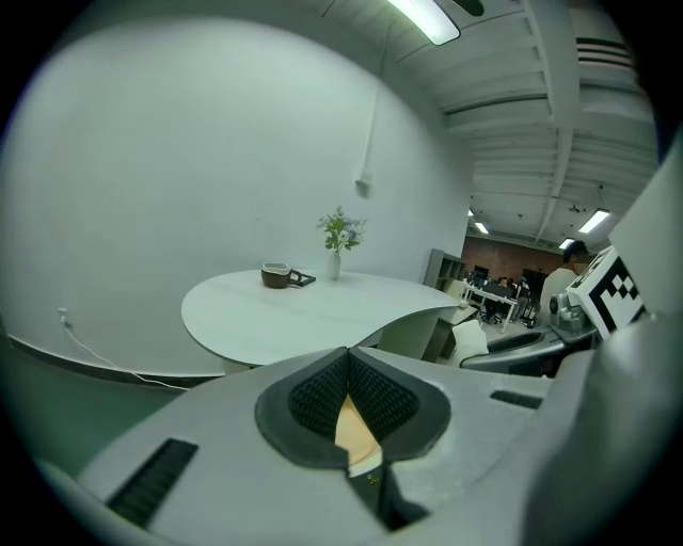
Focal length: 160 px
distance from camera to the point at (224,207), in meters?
The depth is 0.568 m.
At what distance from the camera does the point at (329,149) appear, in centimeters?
The camera is 74.2 cm from the point at (329,149).
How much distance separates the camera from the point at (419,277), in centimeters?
I'd estimate 153.2 cm.
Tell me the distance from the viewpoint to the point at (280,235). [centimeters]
73.2 cm from the camera.
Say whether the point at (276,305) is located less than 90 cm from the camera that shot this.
yes
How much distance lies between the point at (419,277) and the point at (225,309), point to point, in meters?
Approximately 1.597 m.
